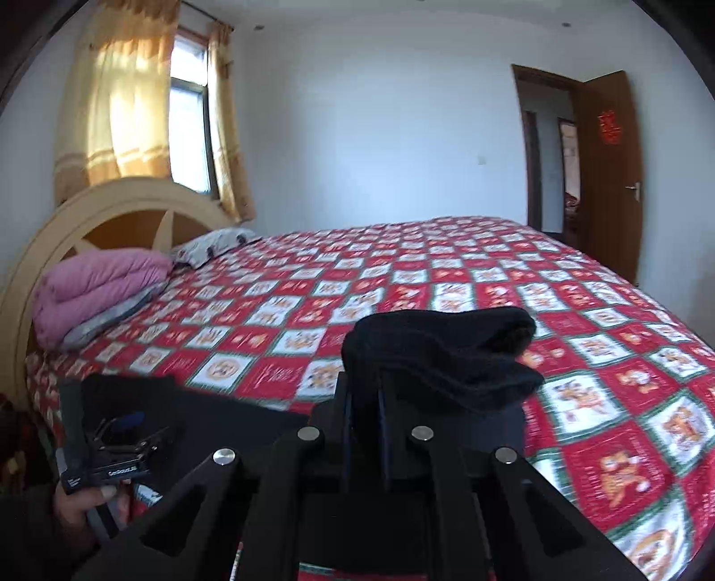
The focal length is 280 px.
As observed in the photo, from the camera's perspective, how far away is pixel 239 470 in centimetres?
6.3

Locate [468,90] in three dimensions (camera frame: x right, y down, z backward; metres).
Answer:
(0.960, -1.910, -1.716)

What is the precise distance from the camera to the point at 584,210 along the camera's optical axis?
203.9cm

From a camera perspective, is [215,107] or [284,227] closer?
[215,107]

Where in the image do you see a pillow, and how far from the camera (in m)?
[215,242], 1.212 m

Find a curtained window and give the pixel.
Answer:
(188, 134)

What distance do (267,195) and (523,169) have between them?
2410 mm

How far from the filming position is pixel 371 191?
2256mm

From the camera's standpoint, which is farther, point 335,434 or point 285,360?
point 285,360

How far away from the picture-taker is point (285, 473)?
0.197 feet

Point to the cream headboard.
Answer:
(112, 210)

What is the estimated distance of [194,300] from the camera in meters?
0.683

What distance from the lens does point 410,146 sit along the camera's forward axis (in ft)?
6.702

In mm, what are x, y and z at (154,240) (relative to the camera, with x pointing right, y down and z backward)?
(-1079, -353, -1121)

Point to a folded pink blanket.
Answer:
(98, 286)

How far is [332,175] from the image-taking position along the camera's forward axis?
2.231 m

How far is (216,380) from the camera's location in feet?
1.147

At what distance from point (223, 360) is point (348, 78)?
2.541m

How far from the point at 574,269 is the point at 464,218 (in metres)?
0.930

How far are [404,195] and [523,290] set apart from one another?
6.458 feet

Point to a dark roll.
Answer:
(447, 353)

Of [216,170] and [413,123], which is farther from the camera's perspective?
[413,123]
